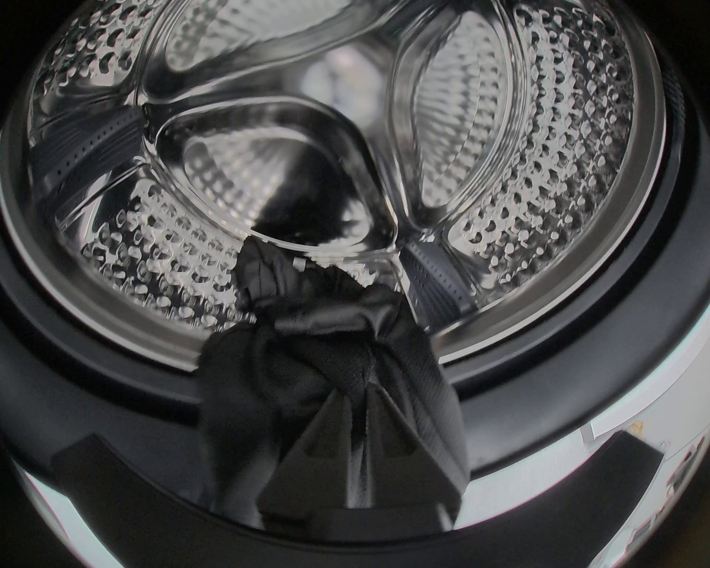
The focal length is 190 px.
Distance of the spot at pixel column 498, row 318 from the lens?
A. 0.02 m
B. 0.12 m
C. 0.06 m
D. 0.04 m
B. 0.12 m
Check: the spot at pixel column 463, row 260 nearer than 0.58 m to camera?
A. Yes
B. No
A. Yes
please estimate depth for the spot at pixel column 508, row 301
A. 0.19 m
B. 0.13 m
B. 0.13 m
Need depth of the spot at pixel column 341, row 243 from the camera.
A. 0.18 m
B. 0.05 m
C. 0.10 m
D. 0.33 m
D. 0.33 m
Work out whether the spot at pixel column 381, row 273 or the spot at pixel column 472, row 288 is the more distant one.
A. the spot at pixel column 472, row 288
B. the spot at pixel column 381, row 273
B. the spot at pixel column 381, row 273
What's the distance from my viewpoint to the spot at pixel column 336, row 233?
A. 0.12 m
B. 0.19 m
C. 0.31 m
C. 0.31 m
